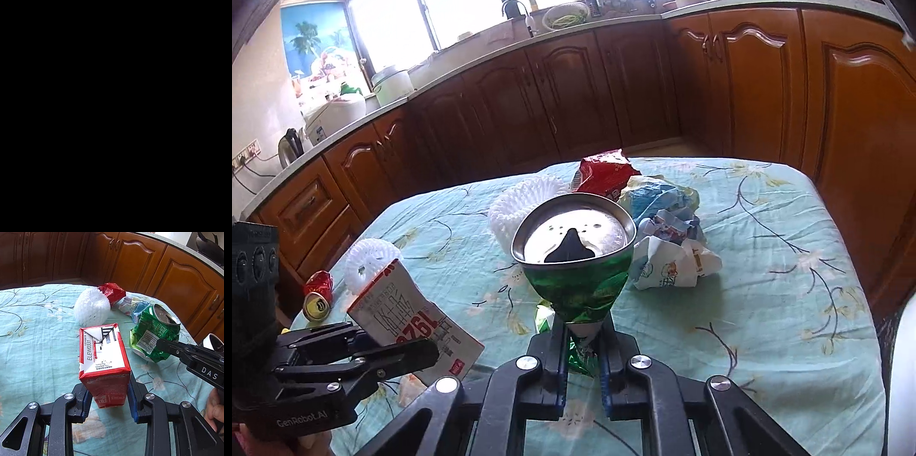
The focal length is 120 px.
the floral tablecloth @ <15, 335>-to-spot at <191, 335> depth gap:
48.8 cm.
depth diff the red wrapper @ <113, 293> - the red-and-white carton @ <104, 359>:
17.9 cm.
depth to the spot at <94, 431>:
11.3 cm.
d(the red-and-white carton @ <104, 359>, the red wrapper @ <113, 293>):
21.6 cm.
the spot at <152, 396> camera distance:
7.7 cm.
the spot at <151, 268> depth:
67.8 cm.
